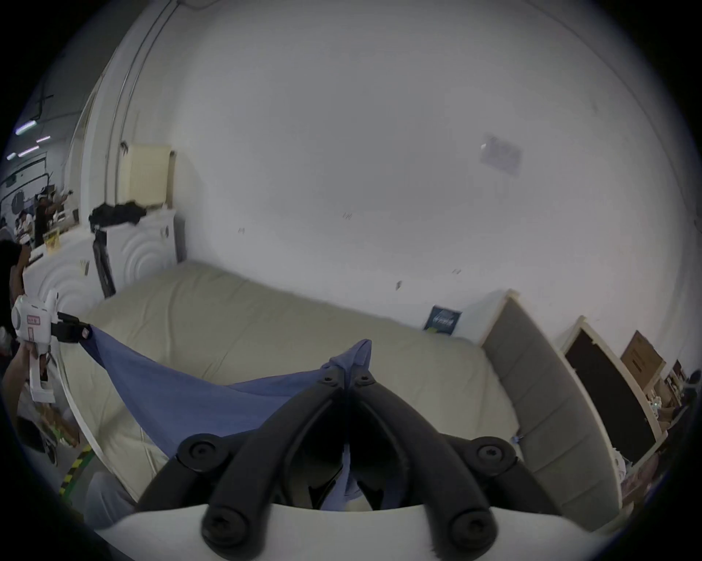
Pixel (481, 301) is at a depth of 1004 millimeters.
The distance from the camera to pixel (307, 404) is 73 millimeters.
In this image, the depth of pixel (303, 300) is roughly 1095 millimeters.
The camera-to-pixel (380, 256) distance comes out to 1036 millimeters.
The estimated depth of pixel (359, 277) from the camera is 1097 millimeters.
